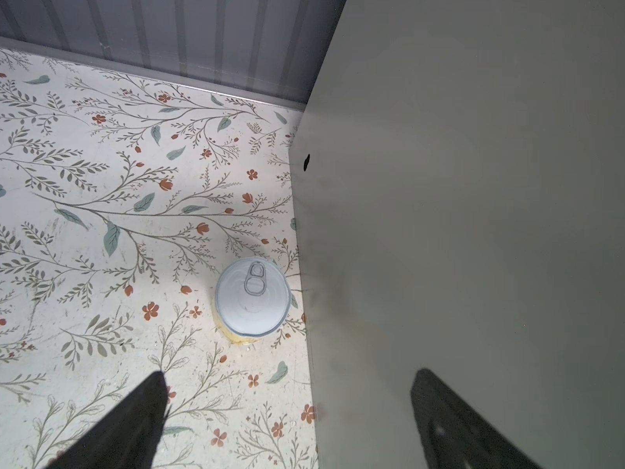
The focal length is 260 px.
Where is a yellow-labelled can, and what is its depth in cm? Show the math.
Position in the image: (251, 300)
Endpoints: (214, 311), (288, 284)
Apparent size = √((288 − 214)² + (311 − 284)²) = 79 px
Physical size ≈ 7.6 cm
Distance = focal length × physical size / apparent size = 260 × 7.6 / 79 = 25.0 cm
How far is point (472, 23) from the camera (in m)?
0.12
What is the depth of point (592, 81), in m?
0.08
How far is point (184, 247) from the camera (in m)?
0.32
